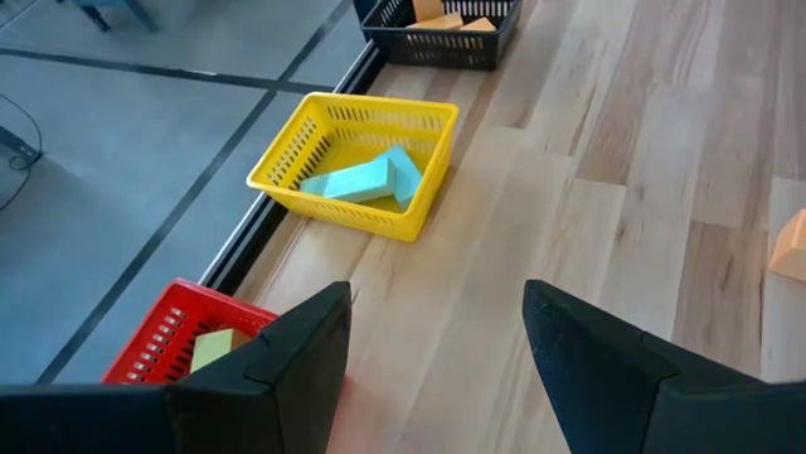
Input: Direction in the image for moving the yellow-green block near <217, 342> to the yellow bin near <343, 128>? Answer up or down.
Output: up
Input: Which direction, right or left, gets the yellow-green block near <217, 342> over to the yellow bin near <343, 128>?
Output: right
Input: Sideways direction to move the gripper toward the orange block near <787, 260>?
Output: right
